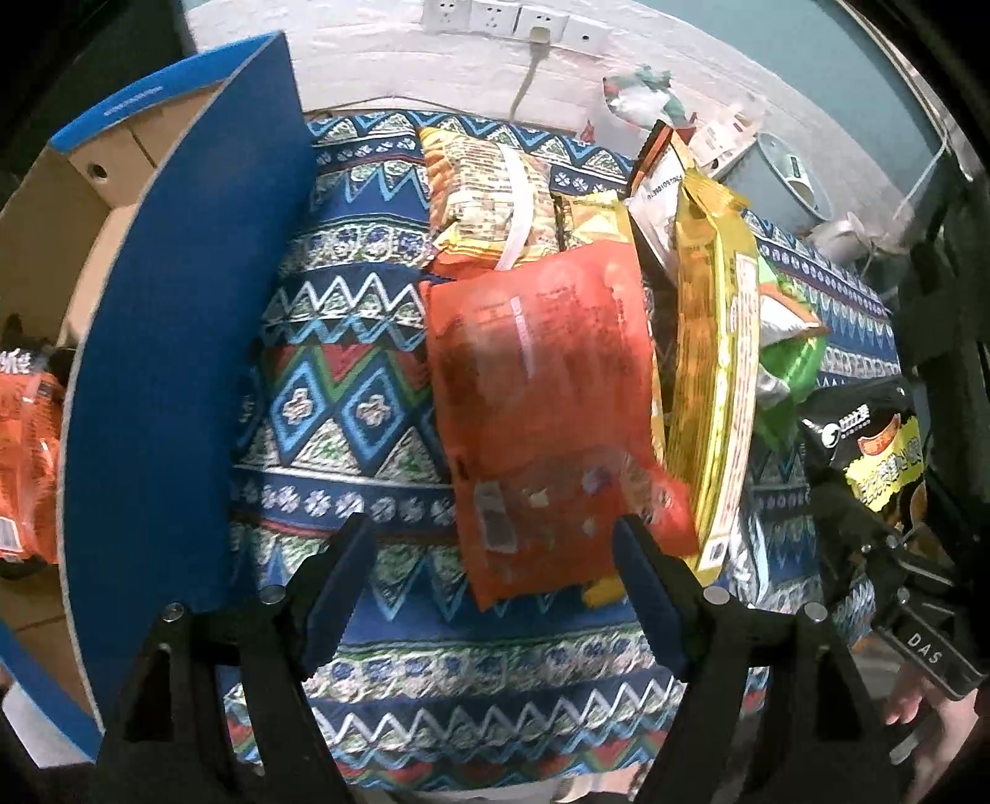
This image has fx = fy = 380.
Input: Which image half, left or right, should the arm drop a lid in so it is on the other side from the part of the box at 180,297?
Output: Right.
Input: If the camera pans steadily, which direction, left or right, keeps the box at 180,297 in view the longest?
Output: Left.
